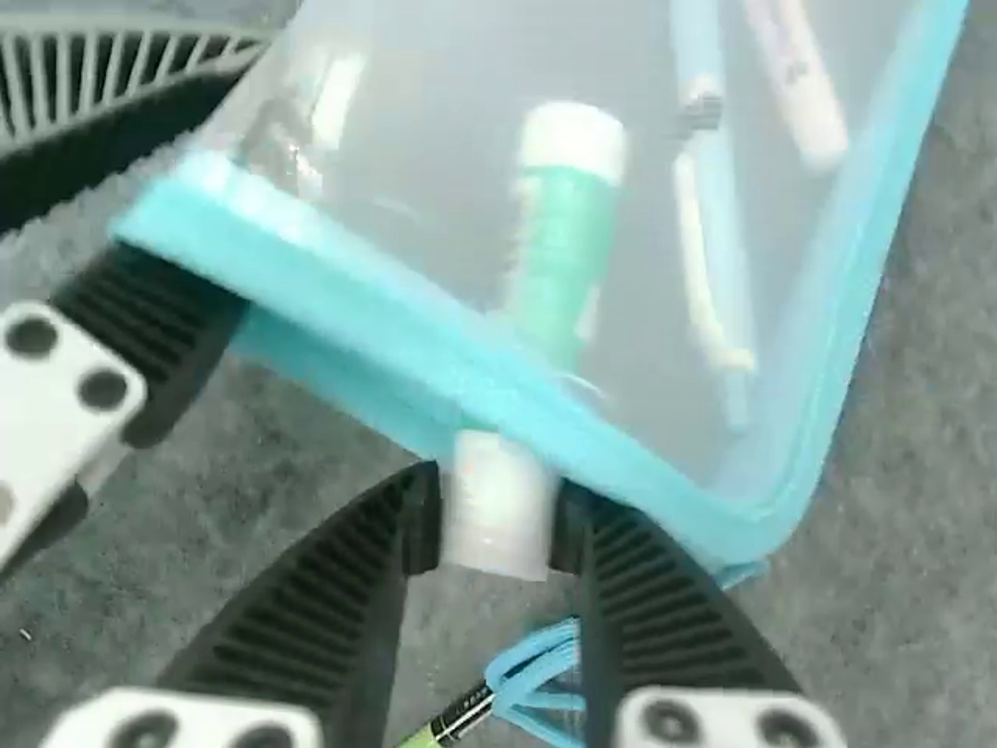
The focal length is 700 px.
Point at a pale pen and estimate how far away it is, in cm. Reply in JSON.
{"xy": [795, 70], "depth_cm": 21.7}
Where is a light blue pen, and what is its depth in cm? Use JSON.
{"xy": [704, 218], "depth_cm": 19.6}
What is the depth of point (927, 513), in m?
0.241
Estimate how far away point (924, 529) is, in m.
0.242
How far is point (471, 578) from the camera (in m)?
0.235
